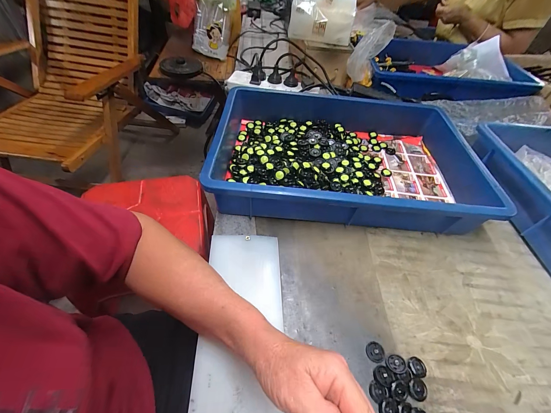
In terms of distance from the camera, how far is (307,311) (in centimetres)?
30.6

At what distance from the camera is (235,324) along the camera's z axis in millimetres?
229

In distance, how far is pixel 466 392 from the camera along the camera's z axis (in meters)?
0.264

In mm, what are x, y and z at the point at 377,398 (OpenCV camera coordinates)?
(103, 194, 252)

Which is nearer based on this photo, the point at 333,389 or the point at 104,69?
the point at 333,389

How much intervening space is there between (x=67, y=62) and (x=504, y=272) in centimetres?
148.9

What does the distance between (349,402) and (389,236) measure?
0.259 meters

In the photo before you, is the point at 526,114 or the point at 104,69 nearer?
the point at 526,114

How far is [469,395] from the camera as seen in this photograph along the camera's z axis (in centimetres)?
26.3

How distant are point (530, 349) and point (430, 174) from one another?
0.954 feet

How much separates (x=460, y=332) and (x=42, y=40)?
1.558 m

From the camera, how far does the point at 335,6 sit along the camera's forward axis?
0.557 metres

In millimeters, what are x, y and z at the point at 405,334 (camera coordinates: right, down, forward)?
(155, 153, 298)

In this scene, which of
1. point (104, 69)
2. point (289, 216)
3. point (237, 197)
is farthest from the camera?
point (104, 69)

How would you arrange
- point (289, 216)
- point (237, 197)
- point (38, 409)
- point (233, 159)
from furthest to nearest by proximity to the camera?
1. point (233, 159)
2. point (289, 216)
3. point (237, 197)
4. point (38, 409)

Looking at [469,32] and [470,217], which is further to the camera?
[469,32]

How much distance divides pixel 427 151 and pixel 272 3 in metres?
0.868

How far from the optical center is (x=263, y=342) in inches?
8.45

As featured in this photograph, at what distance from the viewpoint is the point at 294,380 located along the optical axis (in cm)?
18.4

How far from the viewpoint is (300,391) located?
0.590 ft

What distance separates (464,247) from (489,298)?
0.077 m

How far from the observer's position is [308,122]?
50.8 cm

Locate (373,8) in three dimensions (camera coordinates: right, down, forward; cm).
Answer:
(39.2, -79.1, 99.5)
